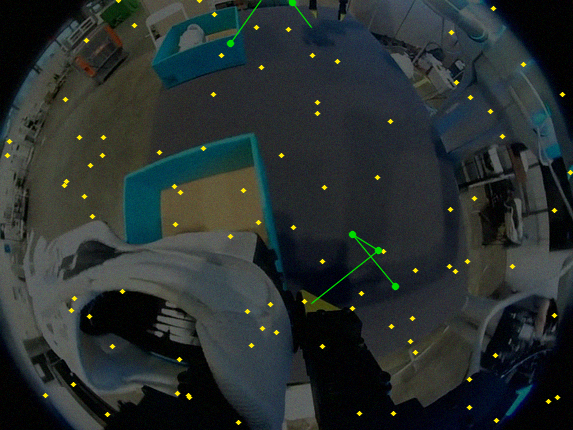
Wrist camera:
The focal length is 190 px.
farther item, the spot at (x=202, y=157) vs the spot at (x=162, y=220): the spot at (x=162, y=220)
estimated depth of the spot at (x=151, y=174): 32.0 centimetres
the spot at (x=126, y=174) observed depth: 43.8 centimetres
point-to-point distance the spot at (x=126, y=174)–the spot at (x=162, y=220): 24.2 centimetres
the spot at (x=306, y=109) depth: 46.0 centimetres
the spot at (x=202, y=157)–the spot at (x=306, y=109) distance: 31.7 centimetres
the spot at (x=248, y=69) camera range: 47.5 centimetres
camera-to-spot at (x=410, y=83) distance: 48.8 centimetres
